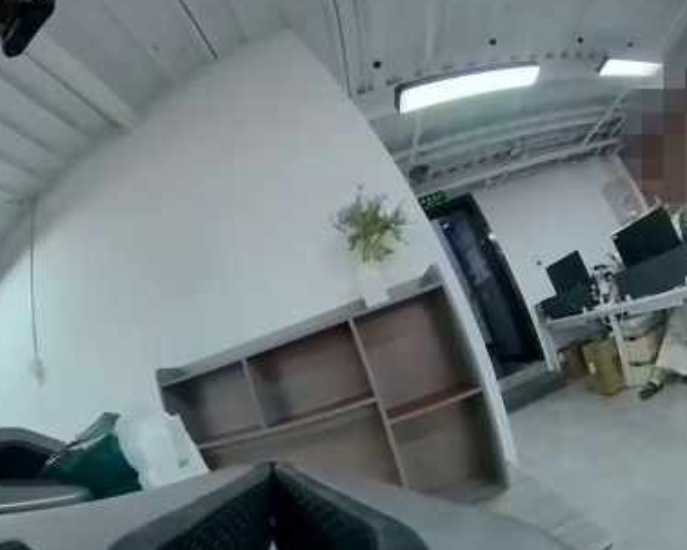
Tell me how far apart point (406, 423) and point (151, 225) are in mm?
1234

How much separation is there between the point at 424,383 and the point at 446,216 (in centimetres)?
389.8

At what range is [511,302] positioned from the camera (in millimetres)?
3591

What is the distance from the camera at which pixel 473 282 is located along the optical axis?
4.008m

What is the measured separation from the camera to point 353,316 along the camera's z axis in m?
0.706

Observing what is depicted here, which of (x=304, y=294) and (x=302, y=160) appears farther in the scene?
(x=302, y=160)

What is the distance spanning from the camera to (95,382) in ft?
2.675

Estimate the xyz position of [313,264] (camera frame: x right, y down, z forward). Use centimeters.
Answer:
(-9.6, -3.7, 90.2)

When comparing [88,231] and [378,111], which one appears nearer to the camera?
[88,231]

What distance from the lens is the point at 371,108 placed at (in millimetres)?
2151

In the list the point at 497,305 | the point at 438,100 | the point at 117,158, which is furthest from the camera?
the point at 497,305

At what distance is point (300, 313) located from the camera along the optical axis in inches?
33.68

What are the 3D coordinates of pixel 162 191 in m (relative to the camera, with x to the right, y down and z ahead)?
(-0.775, -0.410, 1.060)

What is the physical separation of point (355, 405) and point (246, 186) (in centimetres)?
87.0

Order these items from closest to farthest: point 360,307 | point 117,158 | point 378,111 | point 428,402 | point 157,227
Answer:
point 428,402 < point 360,307 < point 157,227 < point 117,158 < point 378,111

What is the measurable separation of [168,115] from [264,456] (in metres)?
1.690

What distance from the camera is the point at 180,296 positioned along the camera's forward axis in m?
0.900

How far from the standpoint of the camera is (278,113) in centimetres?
112.0

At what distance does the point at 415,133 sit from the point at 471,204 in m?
1.899

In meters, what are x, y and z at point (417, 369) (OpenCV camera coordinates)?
(0.222, 0.266, 0.777)

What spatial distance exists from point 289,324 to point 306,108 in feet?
2.975

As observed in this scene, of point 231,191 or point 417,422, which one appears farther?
point 231,191

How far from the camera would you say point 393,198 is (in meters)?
0.954
